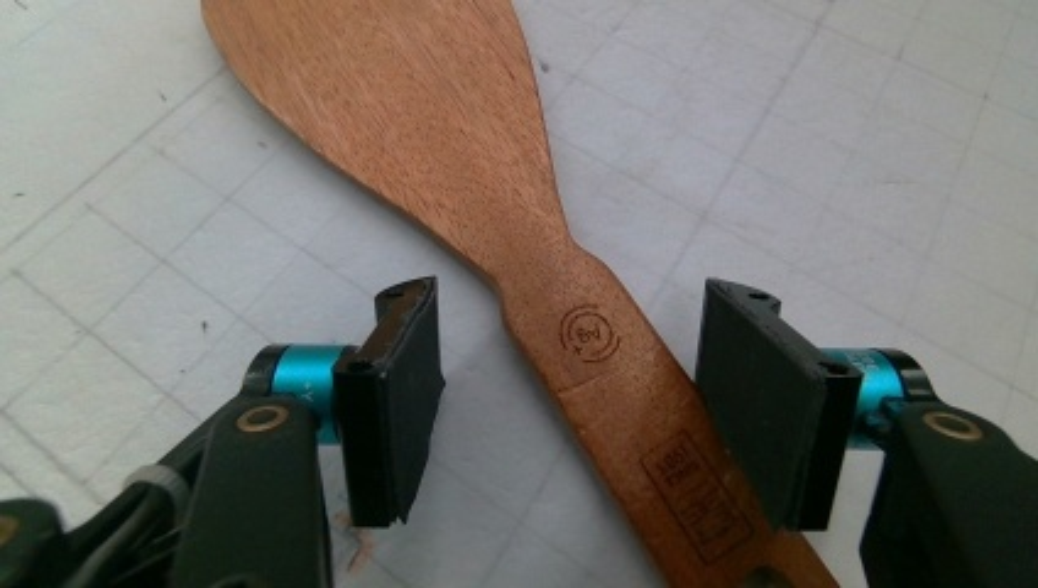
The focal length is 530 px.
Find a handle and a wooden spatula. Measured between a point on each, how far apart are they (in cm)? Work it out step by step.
Handle: at (618, 383), depth ≈ 9.1 cm
Wooden spatula: at (395, 79), depth ≈ 12.3 cm
Gap in the image plane ≈ 8.0 cm
Depth gap = 12.3 - 9.1 = 3.2 cm
Distance = √(gap in the image plane² + depth gap²) = √(8.0² + 3.2²) = 8.6 cm
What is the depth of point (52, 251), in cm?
11.8
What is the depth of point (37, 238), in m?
0.119
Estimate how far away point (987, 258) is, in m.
0.124
